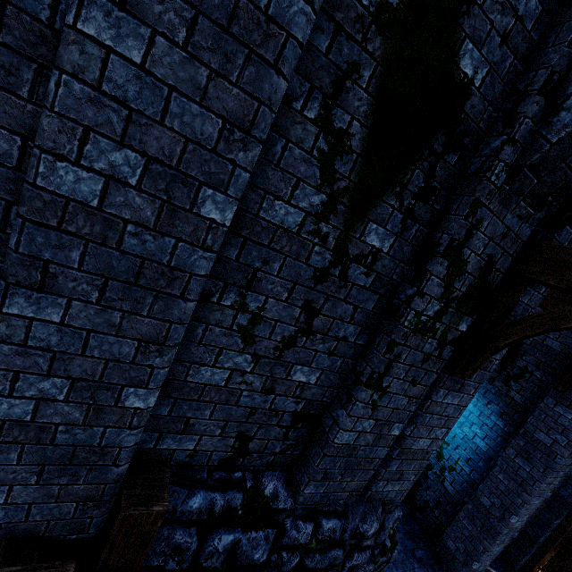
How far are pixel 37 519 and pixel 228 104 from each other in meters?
3.24

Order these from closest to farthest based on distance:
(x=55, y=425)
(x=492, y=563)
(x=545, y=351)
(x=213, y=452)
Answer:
(x=55, y=425), (x=213, y=452), (x=545, y=351), (x=492, y=563)

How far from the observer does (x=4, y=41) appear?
1.42 metres

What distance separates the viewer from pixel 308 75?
6.40 ft

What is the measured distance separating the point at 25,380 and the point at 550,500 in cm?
1200

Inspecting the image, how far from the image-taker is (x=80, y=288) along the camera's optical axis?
66.5 inches

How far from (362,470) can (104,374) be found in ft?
10.2

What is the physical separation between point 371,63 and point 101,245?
7.24 ft

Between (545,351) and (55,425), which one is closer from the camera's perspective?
(55,425)

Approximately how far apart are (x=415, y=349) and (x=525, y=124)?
2186 millimetres

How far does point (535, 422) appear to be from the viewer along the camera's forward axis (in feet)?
21.4

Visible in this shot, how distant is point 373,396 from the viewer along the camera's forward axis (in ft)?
9.89

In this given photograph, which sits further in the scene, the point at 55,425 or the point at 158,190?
the point at 55,425

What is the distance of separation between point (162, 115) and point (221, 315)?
1441mm

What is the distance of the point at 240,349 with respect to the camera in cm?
258

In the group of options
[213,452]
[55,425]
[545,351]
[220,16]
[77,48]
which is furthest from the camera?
[545,351]

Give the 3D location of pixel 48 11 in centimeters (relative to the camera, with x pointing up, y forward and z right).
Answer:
(138, 144, -119)

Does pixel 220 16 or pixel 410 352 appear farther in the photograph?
pixel 410 352

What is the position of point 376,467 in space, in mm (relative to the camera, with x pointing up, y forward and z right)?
(-2268, 3566, 1131)

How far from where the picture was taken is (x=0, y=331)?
5.34 ft

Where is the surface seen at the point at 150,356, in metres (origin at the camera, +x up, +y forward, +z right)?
(-0.49, 1.99, -0.94)

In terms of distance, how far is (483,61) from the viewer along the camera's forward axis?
7.74 feet

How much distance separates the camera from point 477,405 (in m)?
7.83
